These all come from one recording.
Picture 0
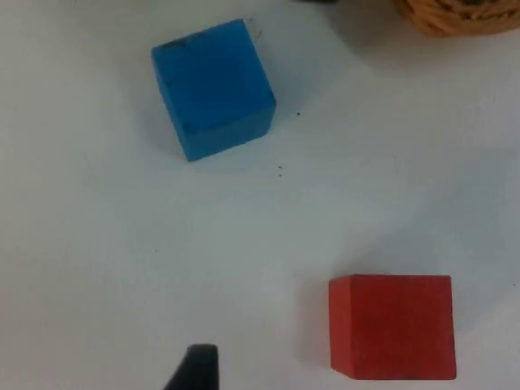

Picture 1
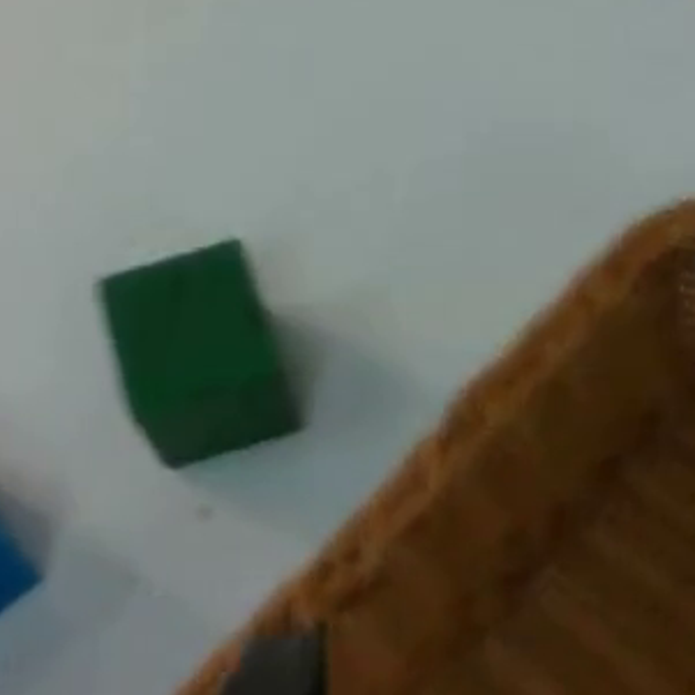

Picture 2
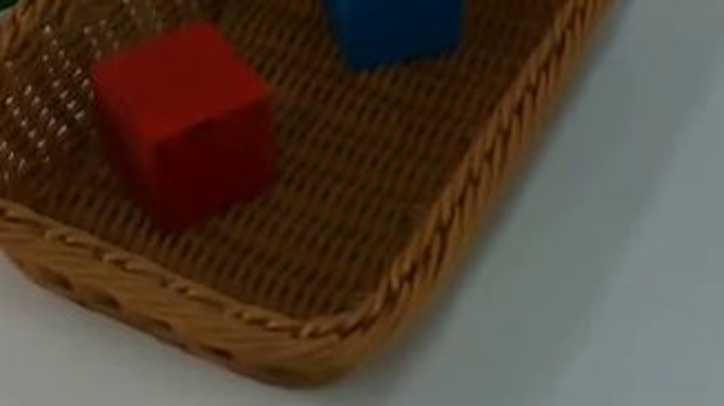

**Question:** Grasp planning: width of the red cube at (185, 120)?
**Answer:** Around 2.5 in, I'd say.

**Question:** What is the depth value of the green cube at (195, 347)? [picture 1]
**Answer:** The camera is 16.8 in from the green cube at (195, 347).

